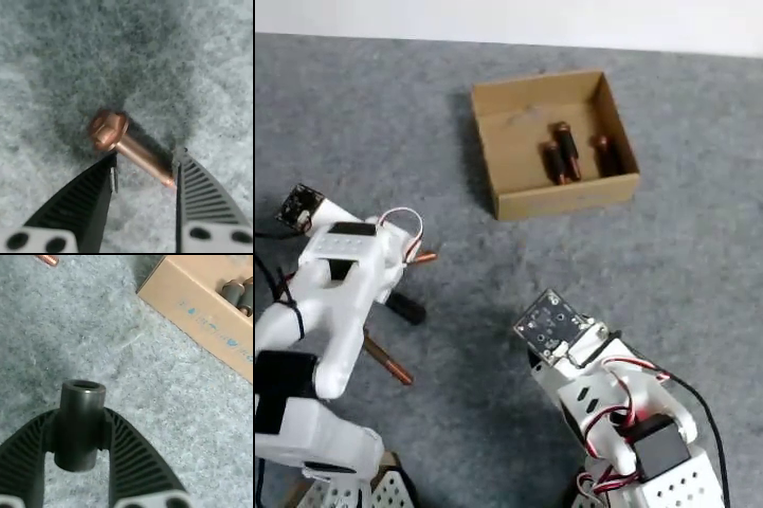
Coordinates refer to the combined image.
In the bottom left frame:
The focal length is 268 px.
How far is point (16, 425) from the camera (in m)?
0.175
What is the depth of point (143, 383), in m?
0.217
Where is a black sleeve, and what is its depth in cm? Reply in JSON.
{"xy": [82, 401], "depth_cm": 11.1}
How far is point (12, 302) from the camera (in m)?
0.206
